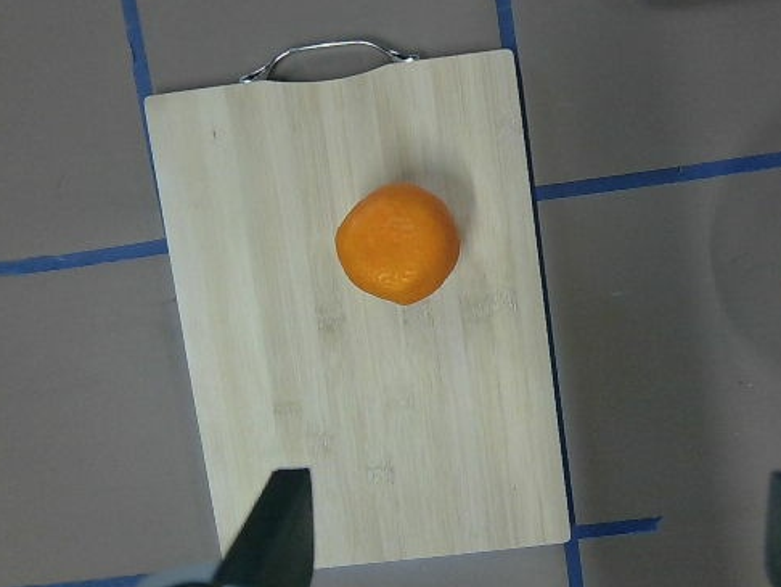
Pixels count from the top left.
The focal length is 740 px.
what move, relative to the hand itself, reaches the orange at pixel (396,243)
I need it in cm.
6 cm to the left, then 2 cm up, then 27 cm forward
